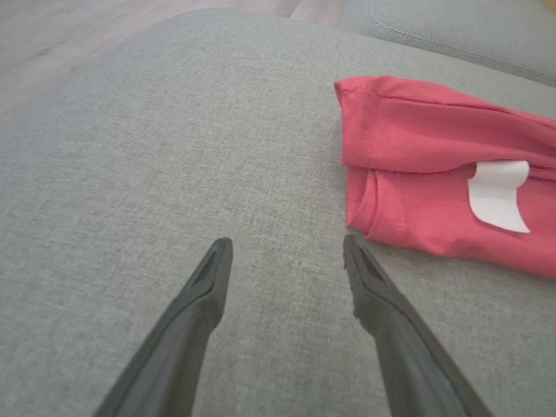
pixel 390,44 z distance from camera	31.2 cm
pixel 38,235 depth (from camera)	12.6 cm
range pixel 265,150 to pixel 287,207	4.3 cm
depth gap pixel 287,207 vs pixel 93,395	4.8 cm
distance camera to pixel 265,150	16.5 cm
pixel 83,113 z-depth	18.1 cm
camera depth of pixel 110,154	15.8 cm
